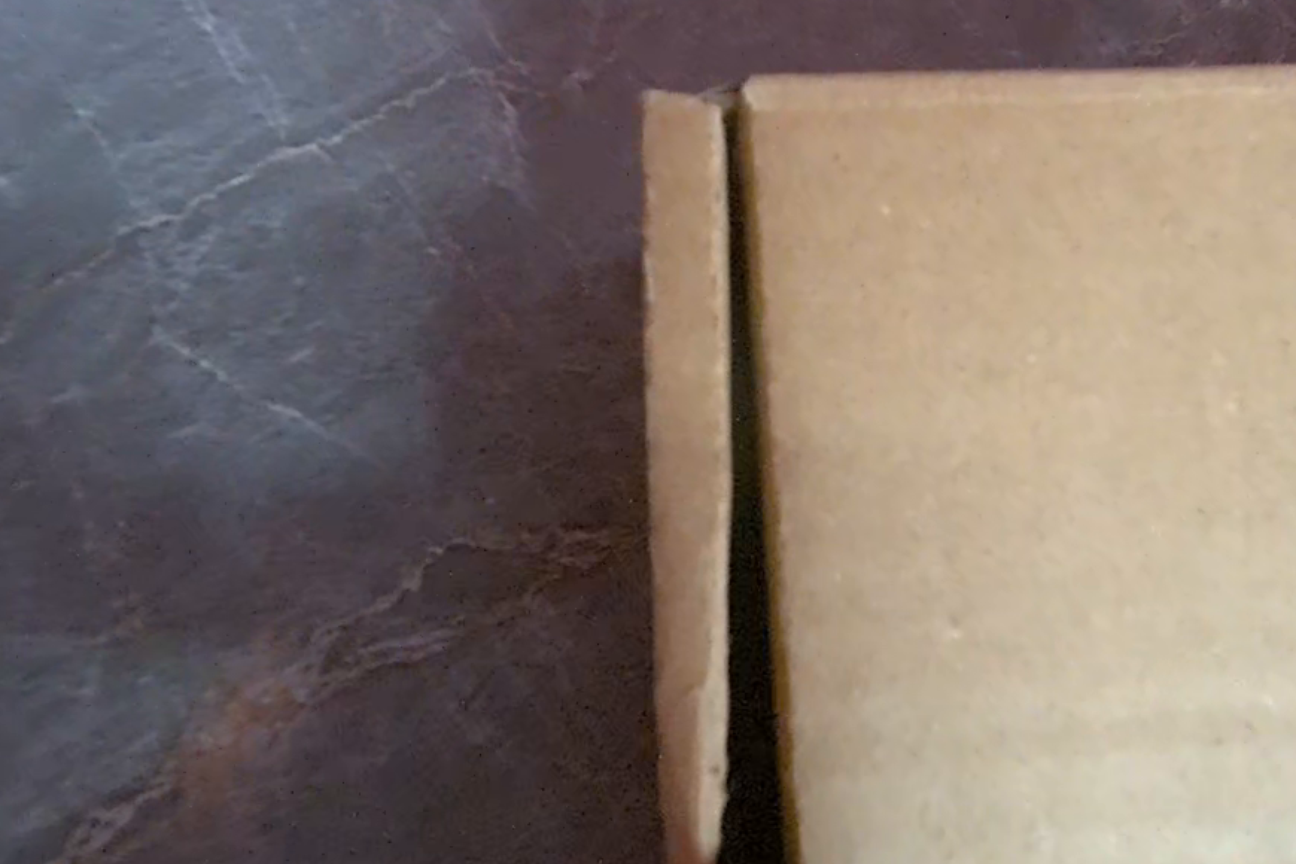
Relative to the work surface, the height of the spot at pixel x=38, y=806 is 0.0 cm.
